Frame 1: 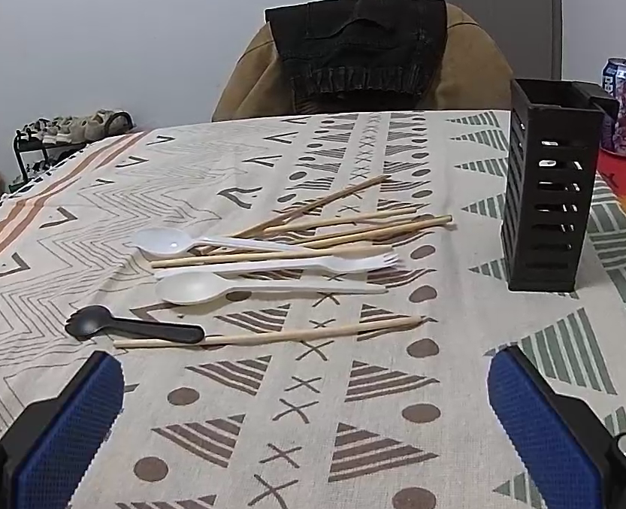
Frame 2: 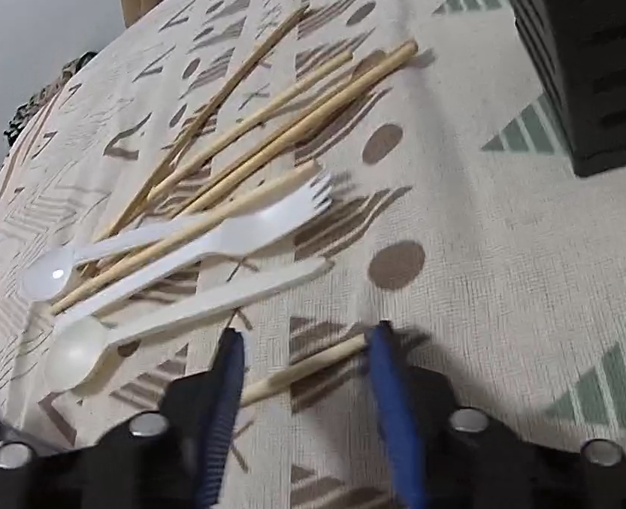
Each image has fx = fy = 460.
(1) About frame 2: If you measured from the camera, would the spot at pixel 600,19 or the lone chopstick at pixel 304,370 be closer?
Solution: spot at pixel 600,19
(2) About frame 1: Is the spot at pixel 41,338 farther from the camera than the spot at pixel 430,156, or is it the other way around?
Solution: spot at pixel 430,156
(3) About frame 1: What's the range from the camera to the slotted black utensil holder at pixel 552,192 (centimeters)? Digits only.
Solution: 24.3
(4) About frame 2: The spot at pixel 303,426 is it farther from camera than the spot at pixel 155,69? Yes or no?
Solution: no
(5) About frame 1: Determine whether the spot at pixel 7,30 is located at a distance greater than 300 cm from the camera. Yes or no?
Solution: no
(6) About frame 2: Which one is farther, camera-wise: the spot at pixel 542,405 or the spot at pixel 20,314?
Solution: spot at pixel 20,314
